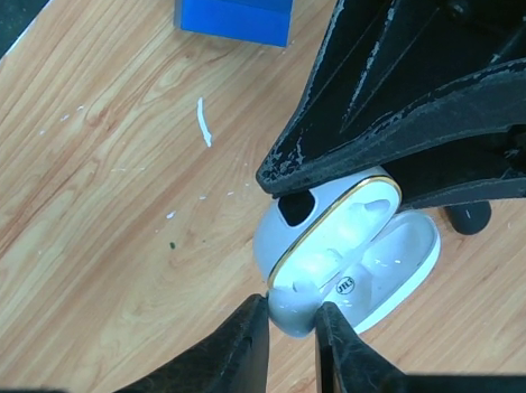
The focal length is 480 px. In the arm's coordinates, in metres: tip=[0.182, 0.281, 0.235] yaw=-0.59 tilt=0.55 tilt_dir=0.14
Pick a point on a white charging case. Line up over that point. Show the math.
White charging case: at (345, 253)
Spot straight below the gripper: (286, 302)
Offset right in the picture: about 0.022 m
Offset up in the picture: about 0.011 m
Picture right, in the arm's axes = (cos(yaw), sin(yaw)) = (cos(-0.59), sin(-0.59)) = (0.831, -0.556)
Picture up, in the arm's axes = (-sin(yaw), cos(yaw)) = (0.556, 0.831)
Move = offset right * picture right + offset up * picture up = 0.022 * (0.831, -0.556) + 0.011 * (0.556, 0.831) = (0.024, -0.003) m
Target = tip + move = (0.182, 0.281) + (0.024, -0.003) = (0.206, 0.278) m
Distance to move = sqrt(0.024^2 + (-0.003)^2) = 0.024 m
Already lined up (within 0.02 m)? 0.024 >= 0.02, so no
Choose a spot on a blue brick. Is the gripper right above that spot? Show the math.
Blue brick: at (240, 12)
Spot straight below the gripper: (286, 302)
Offset right in the picture: about 0.046 m (as if seen from straight overhead; perspective puts the point's pixel left of the landing spot)
Offset up in the picture: about 0.073 m
Picture right, in the arm's axes = (cos(yaw), sin(yaw)) = (cos(-0.59), sin(-0.59)) = (0.831, -0.556)
Picture up, in the arm's axes = (-sin(yaw), cos(yaw)) = (0.556, 0.831)
Move = offset right * picture right + offset up * picture up = 0.046 * (0.831, -0.556) + 0.073 * (0.556, 0.831) = (0.079, 0.035) m
Target = tip + move = (0.182, 0.281) + (0.079, 0.035) = (0.261, 0.316) m
Distance to move = sqrt(0.079^2 + 0.035^2) = 0.086 m
Lined up (within 0.02 m)? 0.086 >= 0.02, so no
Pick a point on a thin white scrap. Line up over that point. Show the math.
Thin white scrap: at (201, 119)
Spot straight below the gripper: (286, 302)
Offset right in the picture: about 0.022 m (as if seen from straight overhead; perspective puts the point's pixel left of the landing spot)
Offset up in the picture: about 0.006 m
Picture right, in the arm's axes = (cos(yaw), sin(yaw)) = (cos(-0.59), sin(-0.59)) = (0.831, -0.556)
Picture up, in the arm's axes = (-sin(yaw), cos(yaw)) = (0.556, 0.831)
Move = offset right * picture right + offset up * picture up = 0.022 * (0.831, -0.556) + 0.006 * (0.556, 0.831) = (0.022, -0.007) m
Target = tip + move = (0.182, 0.281) + (0.022, -0.007) = (0.204, 0.274) m
Distance to move = sqrt(0.022^2 + (-0.007)^2) = 0.023 m
Already lined up (within 0.02 m)? 0.023 >= 0.02, so no
